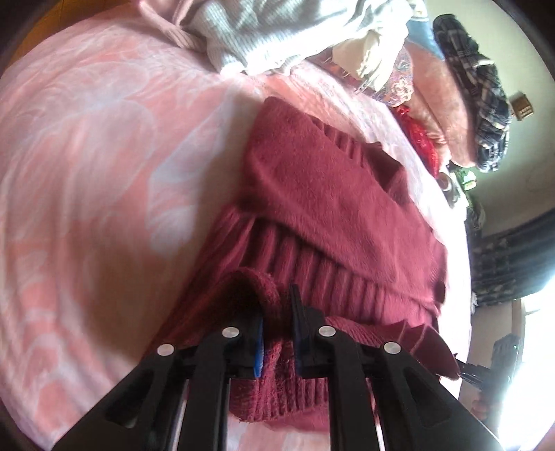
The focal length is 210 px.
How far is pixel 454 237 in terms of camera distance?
1.839 ft

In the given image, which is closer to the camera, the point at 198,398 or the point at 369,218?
the point at 198,398

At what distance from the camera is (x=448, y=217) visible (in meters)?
0.572

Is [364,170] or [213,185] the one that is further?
[364,170]

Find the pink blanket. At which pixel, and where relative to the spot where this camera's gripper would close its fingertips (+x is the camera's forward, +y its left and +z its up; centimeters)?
(103,173), offset (-0.4, 14.2, 8.6)

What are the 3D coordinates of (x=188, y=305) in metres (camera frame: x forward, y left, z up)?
(0.126, 0.058, -0.046)

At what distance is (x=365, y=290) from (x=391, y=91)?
0.435 m

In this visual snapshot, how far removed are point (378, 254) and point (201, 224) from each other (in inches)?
7.60

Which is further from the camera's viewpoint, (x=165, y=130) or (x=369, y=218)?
(x=369, y=218)

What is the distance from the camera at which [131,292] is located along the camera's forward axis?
120 mm

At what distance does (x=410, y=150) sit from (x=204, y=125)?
60.8 cm

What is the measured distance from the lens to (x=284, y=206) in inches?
7.04

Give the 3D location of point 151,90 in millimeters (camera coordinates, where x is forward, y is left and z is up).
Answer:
(166, 142, 164)

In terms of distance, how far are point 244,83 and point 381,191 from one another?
0.252 m

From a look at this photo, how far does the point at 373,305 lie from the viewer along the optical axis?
21.5 cm

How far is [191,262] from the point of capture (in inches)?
5.90

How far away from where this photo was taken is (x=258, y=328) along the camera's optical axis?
0.078 m

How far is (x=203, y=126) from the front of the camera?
0.623ft
